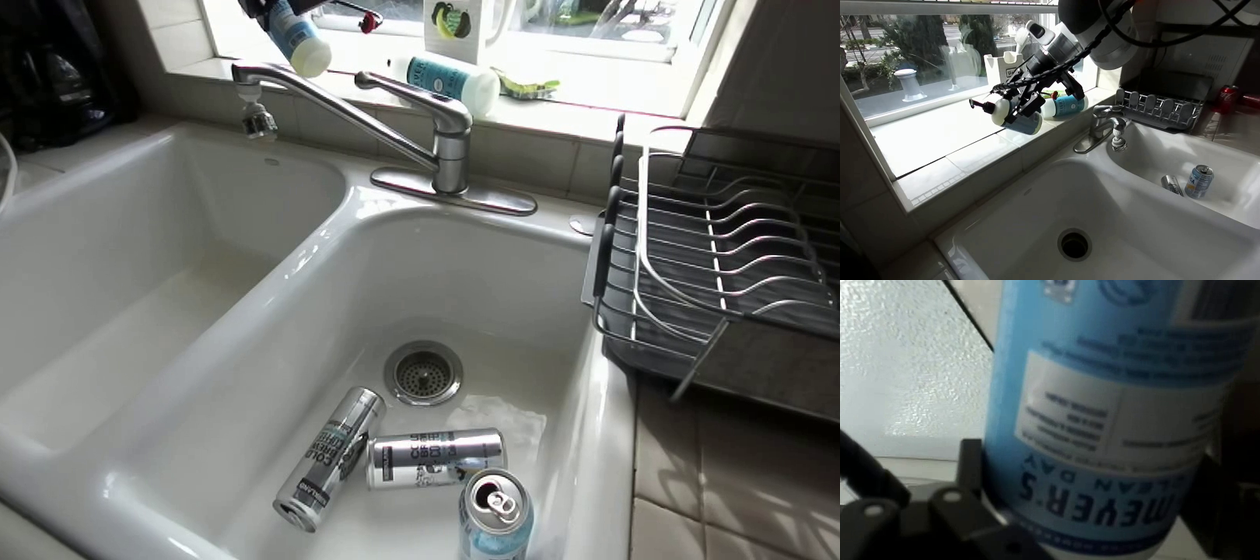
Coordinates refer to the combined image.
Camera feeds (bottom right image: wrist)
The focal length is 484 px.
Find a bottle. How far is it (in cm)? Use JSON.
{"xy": [1119, 336], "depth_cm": 10.2}
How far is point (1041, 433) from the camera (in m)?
0.12
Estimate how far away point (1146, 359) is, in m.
0.10
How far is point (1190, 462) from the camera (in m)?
0.12
